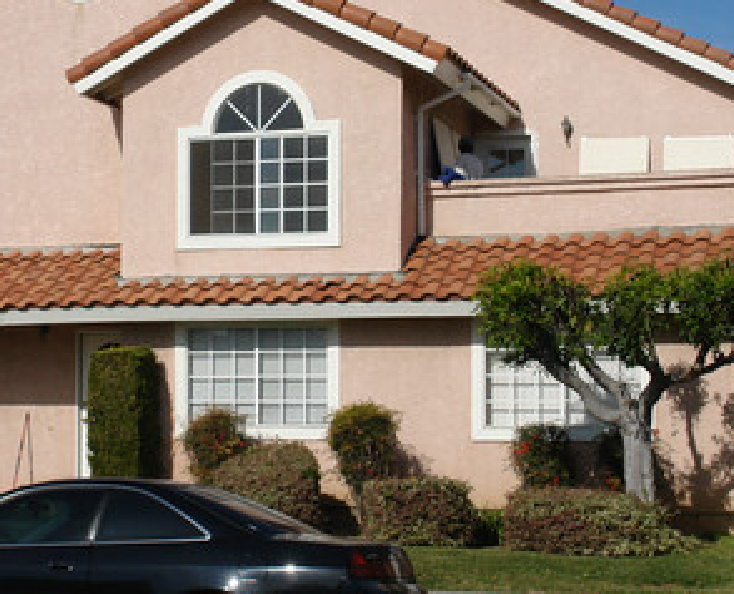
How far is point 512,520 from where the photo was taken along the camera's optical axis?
1780 centimetres

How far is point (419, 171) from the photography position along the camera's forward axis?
2052cm

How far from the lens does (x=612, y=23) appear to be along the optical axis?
72.3 ft

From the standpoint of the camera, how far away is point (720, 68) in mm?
21490

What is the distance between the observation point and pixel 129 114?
20.8 m

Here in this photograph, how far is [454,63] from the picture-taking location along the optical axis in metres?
20.1

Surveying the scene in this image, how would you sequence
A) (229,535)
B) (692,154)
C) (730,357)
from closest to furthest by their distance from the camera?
(229,535) → (730,357) → (692,154)

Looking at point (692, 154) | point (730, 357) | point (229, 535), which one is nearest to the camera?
point (229, 535)

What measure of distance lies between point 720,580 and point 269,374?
6.50 metres

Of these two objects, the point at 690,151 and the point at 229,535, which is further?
the point at 690,151

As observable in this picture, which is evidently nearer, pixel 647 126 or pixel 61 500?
pixel 61 500

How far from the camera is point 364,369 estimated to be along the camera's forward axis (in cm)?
2009

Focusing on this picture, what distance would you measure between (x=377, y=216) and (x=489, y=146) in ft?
12.4

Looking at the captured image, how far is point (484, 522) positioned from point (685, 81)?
272 inches

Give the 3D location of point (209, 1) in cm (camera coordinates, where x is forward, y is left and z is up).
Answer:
(2017, 188, 353)

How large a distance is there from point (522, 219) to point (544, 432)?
106 inches

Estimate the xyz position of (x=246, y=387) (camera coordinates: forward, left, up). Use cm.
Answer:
(2043, 144, -107)

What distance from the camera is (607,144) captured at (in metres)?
21.8

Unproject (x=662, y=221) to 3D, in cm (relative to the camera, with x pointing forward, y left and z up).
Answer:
(1986, -342, 88)

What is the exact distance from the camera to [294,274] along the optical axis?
20161 millimetres

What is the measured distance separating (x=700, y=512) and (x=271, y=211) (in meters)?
6.02

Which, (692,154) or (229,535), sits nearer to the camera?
(229,535)

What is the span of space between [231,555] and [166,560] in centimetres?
43
